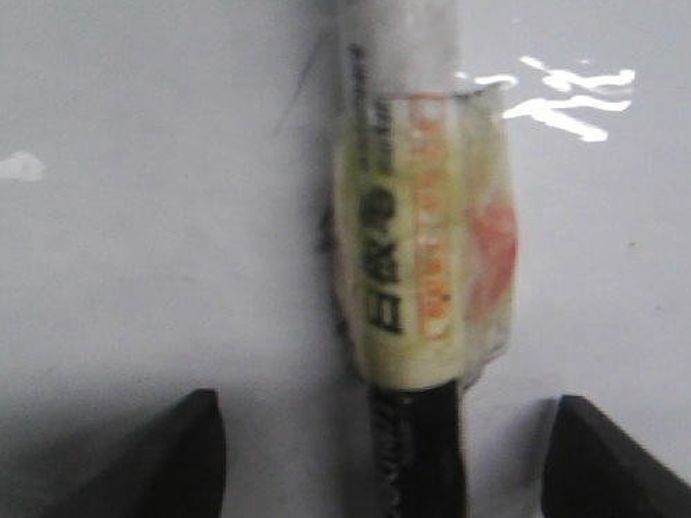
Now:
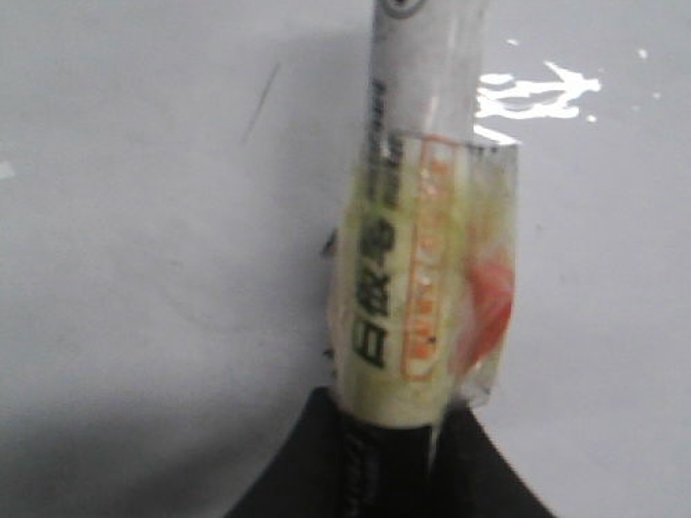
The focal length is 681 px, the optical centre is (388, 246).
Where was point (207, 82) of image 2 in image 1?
[235, 67]
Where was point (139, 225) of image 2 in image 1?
[149, 239]
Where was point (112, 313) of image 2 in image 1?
[116, 345]
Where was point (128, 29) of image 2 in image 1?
[141, 0]
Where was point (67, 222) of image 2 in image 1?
[63, 234]
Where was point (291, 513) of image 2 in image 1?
on the gripper
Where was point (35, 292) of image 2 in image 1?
[24, 319]
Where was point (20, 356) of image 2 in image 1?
[4, 394]
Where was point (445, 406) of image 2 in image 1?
on the gripper
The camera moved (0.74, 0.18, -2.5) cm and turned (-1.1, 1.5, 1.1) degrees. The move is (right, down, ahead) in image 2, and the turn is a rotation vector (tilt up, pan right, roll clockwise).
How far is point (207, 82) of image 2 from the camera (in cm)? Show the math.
Match in image 1: (235, 67)
Lens distortion: small
Without the rotation = (235, 67) rotated by (1.1, -1.5, -1.1) degrees = (212, 55)
Parallax in y = 55 − 82 = -27 px
Pixels from centre = 55 − 246 = -191 px
Depth = (focal length × move down − pixels from centre × move ahead) / parallax = (681 × 0.18 − (-191) × (-2.5)) / (-27) = (122.58 − 477.5) / (-27) = -354.92 / (-27) = 13.1 cm
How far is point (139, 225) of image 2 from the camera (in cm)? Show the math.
Match in image 1: (149, 239)
Lens distortion: small
Without the rotation = (149, 239) rotated by (1.1, -1.5, -1.1) degrees = (128, 231)
Parallax in x = 128 − 139 = -11 px
Pixels from centre = 128 − 388 = -260 px
Depth = (focal length × move right − pixels from centre × move ahead) / parallax = (681 × 0.74 − (-260) × (-2.5)) / (-11) = (503.94 − 650) / (-11) = -146.06 / (-11) = 13.3 cm
